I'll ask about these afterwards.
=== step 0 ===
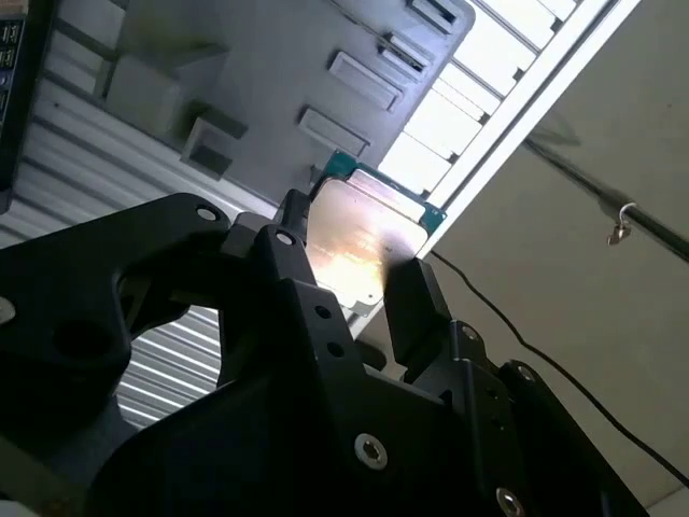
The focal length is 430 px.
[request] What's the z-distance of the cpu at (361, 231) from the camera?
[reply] 14.5 cm
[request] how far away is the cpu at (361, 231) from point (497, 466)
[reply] 8.8 cm
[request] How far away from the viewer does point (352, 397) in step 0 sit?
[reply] 6.9 cm
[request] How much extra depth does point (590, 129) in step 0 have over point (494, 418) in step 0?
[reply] 108.5 cm
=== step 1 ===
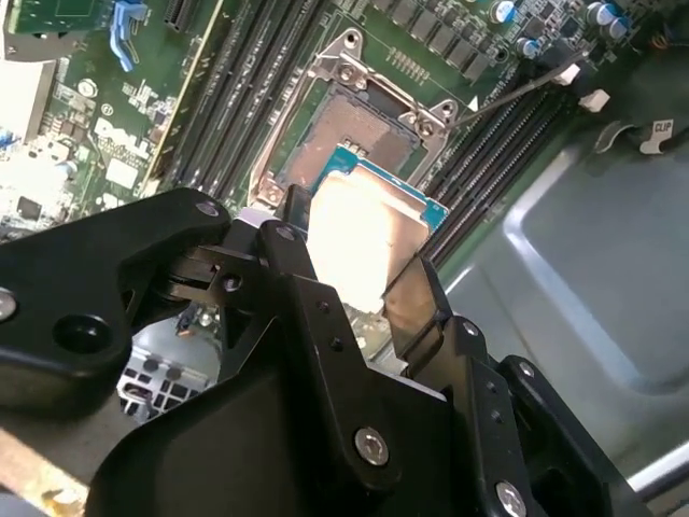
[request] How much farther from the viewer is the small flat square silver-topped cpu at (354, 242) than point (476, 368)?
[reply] 4.9 cm
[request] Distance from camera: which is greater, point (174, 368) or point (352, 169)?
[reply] point (174, 368)
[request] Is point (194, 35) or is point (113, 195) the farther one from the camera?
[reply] point (113, 195)
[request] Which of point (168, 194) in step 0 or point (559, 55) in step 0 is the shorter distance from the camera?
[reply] point (559, 55) in step 0
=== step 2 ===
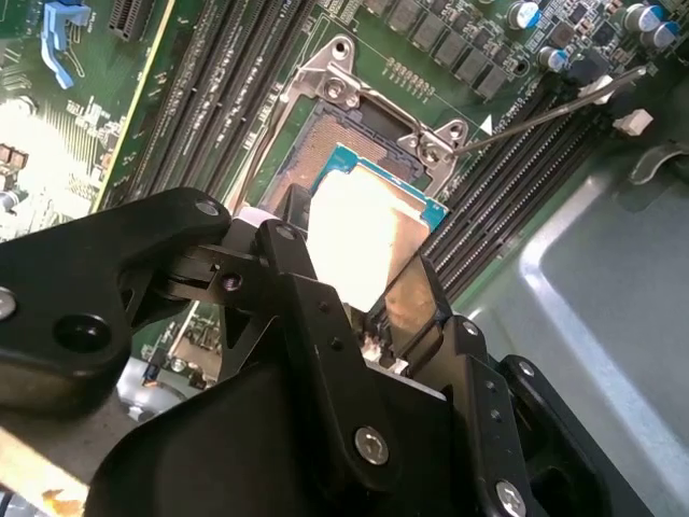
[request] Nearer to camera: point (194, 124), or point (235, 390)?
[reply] point (235, 390)
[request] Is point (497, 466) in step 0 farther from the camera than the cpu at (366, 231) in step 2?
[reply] no
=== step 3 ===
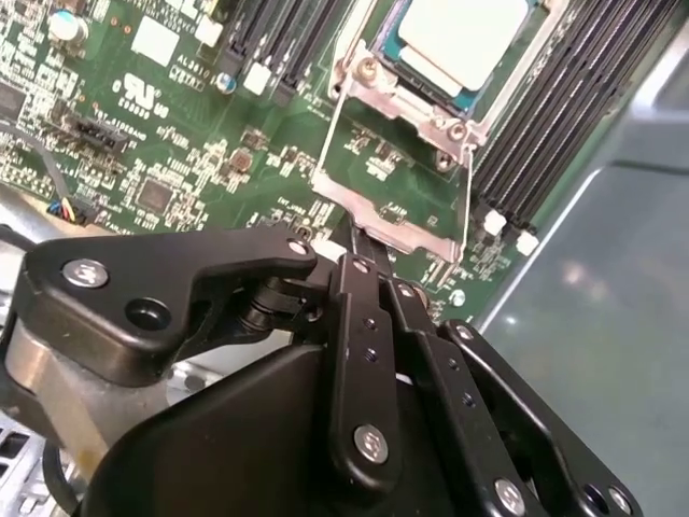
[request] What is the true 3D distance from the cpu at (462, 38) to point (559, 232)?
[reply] 9.9 cm
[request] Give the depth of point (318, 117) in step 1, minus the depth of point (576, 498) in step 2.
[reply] 11.7 cm
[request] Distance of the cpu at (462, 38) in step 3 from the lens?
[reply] 16.5 cm
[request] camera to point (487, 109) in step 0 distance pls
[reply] 34.5 cm
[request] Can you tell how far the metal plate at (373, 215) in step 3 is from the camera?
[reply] 17.2 cm
